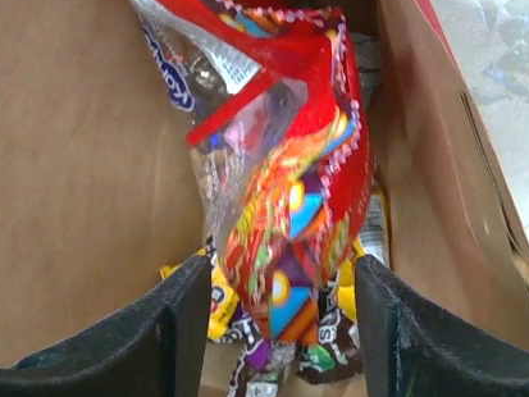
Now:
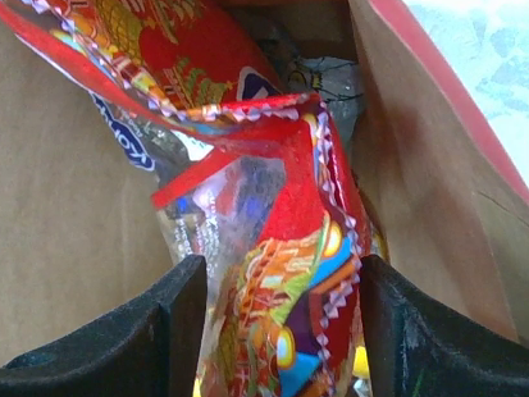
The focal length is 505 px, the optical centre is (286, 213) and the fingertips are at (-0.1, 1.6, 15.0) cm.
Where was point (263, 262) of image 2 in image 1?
[283, 153]
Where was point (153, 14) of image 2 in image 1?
out of view
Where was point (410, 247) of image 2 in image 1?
[408, 198]
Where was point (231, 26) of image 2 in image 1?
out of view
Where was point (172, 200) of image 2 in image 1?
[205, 136]
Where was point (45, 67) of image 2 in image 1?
[116, 2]
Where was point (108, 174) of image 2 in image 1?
[149, 116]
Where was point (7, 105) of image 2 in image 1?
[79, 32]
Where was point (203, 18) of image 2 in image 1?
out of view
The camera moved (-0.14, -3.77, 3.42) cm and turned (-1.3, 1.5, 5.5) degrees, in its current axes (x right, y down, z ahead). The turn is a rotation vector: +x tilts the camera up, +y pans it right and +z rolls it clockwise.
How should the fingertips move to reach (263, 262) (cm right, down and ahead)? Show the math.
In image 1: (283, 153)
Lens distortion: small
Without the rotation = (283, 153) rotated by (1.3, -1.5, -5.5) degrees = (263, 143)
Disparity in y = 143 − 262 = -119 px
Pixels from centre = 143 − 213 = -70 px
Depth = (focal length × move down − pixels from centre × move ahead) / disparity = (505 × (-3.77) − (-70) × 3.42) / (-119) = (-1903.85 − (-239.4)) / (-119) = -1664.45 / (-119) = 14.0 cm
Right of the camera = (x − centre x) × depth / focal length = (263 − 286) × 14.0 / 505 = -0.6 cm
Down from the camera = (y − centre y) × depth / focal length = (262 − 213) × 14.0 / 505 = 1.4 cm
From the fingertips = (right, down, depth) − fingertips = (-0.6, 1.4, 14.0) − (-0.1, 1.6, 15.0) = (-0.5, -0.2, -1.0) cm
If I closed now, would that point be between the fingertips? yes
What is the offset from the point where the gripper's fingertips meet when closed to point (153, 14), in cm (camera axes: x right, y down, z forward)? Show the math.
In image 1: out of view, so can't triangulate
Depth ≈ 14.1 cm
Right of the camera = (x − centre x) × depth / focal length = (153 − 286) × 14.1 / 505 = -3.7 cm
Down from the camera = (y − centre y) × depth / focal length = (14 − 213) × 14.1 / 505 = -5.6 cm
From the fingertips = (right, down, depth) − fingertips = (-3.7, -5.6, 14.1) − (-0.1, 1.6, 15.0) = (-3.6, -7.2, -0.9) cm
If I closed now, would that point be between the fingertips? no
